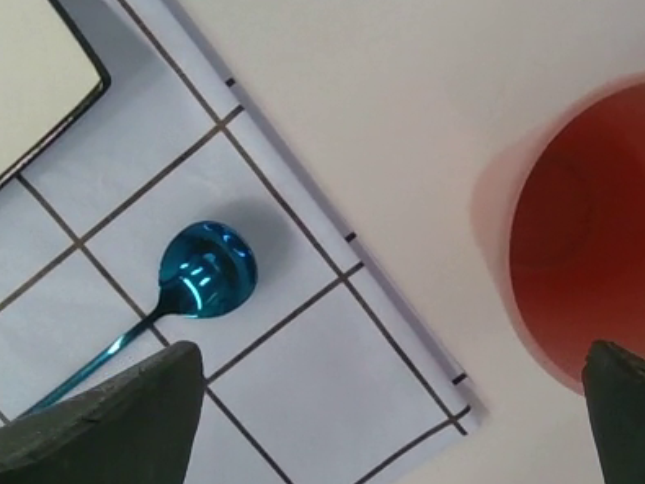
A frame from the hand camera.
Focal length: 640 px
Distance from the claw tips to the spoon is estimated at 0.132m.
